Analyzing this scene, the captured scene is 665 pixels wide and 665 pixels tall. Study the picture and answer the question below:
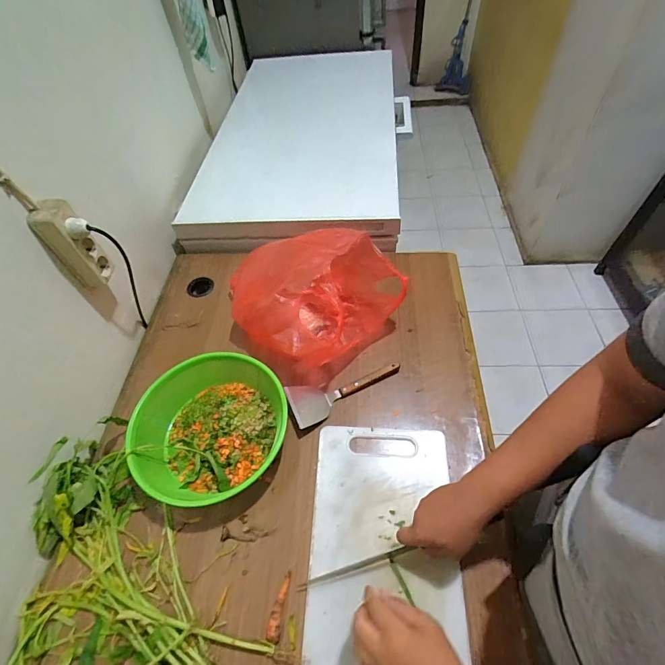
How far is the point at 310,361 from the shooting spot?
2.309 ft

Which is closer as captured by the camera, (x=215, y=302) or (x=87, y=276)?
(x=87, y=276)

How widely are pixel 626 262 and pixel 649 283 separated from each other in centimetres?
13.1

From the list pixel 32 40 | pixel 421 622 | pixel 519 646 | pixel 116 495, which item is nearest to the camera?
pixel 421 622

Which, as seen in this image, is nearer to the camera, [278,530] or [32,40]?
[278,530]

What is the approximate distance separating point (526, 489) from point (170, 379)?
2.015 ft

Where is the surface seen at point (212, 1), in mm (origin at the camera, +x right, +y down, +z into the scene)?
(-339, -933, 1060)

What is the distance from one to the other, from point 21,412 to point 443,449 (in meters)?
0.801

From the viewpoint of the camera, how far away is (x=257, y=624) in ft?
1.787

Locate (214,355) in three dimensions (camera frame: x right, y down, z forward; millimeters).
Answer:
(-225, 43, 716)

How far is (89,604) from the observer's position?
0.559m

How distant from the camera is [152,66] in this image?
3.057 ft

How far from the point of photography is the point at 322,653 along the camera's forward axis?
0.509 metres

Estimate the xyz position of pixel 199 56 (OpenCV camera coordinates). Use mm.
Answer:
(-355, -738, 1004)

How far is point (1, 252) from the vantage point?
0.659 m

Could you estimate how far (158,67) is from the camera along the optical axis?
946 millimetres

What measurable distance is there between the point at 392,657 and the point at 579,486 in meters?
0.275

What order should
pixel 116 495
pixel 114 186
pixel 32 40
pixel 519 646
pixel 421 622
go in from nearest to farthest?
pixel 421 622, pixel 519 646, pixel 116 495, pixel 32 40, pixel 114 186

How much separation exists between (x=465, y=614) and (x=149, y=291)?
932 millimetres

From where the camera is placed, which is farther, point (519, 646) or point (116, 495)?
point (116, 495)

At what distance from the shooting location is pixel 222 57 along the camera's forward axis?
1.252 meters

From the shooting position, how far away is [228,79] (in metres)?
1.293

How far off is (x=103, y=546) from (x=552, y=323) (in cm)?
180.0
